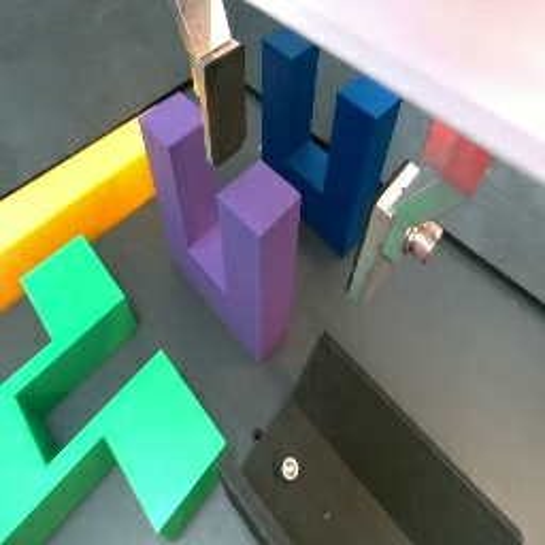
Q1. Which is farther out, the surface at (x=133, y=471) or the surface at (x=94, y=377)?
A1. the surface at (x=94, y=377)

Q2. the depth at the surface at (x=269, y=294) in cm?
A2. about 19.0 centimetres

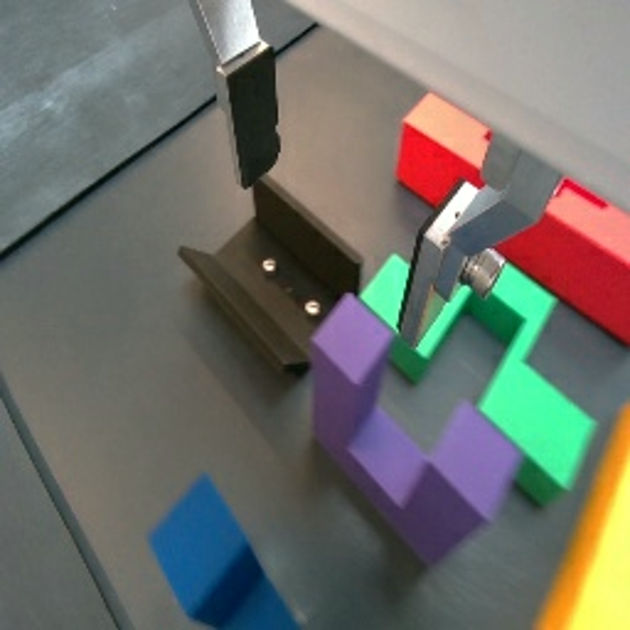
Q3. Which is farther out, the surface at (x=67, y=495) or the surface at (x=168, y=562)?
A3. the surface at (x=67, y=495)

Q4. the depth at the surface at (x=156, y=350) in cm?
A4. about 31.0 centimetres

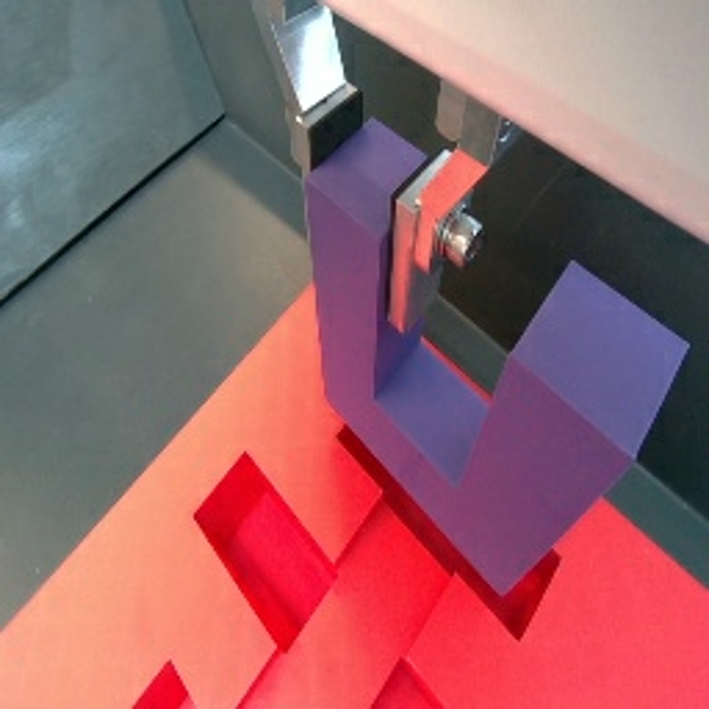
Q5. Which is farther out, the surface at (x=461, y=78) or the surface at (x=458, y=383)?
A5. the surface at (x=458, y=383)

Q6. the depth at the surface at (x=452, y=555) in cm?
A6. about 22.9 centimetres

